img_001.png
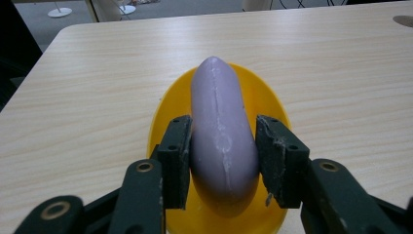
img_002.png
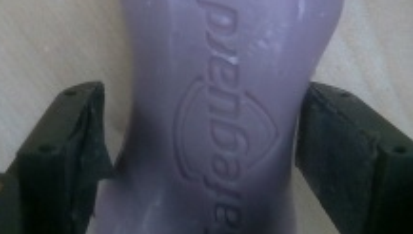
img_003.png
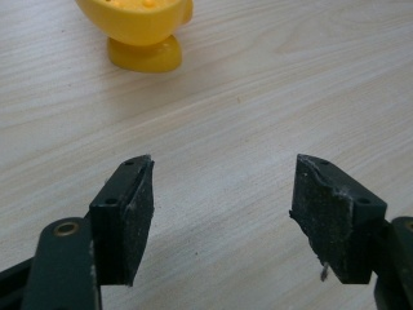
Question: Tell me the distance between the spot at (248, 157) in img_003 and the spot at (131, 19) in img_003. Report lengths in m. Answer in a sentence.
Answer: My estimate is 0.094 metres.

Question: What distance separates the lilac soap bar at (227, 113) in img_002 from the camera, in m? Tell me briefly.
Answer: Depth: 0.084 metres.

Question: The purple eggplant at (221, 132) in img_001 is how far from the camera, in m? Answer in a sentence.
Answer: I'd estimate 0.083 metres.

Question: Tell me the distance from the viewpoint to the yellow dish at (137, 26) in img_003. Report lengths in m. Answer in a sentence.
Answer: The depth is 0.140 metres.

